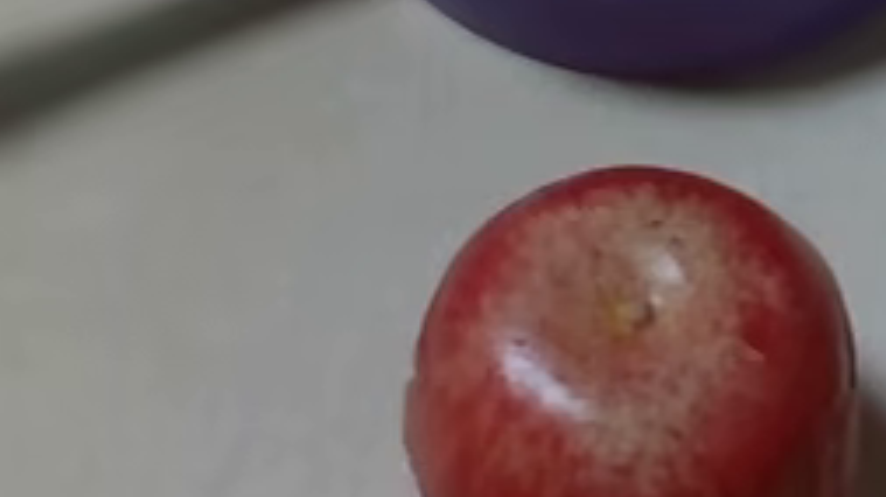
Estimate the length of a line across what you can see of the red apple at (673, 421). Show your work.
Physical span ≈ 7.0 cm
Opposite edges: (407, 421), (856, 421)
Span in the image = 856 - 407 = 449 px
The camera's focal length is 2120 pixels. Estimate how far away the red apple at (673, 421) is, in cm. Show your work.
Distance = focal length · physical span / span in the image = 2120 · 7.0 / 449 = 33.1 cm
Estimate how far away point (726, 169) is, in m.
0.419
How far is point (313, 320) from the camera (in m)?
0.399
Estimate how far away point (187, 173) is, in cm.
41.6
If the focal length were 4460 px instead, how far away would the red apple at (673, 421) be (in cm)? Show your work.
Distance = focal length · physical span / span in the image = 4460 · 7.0 / 449 = 69.5 cm
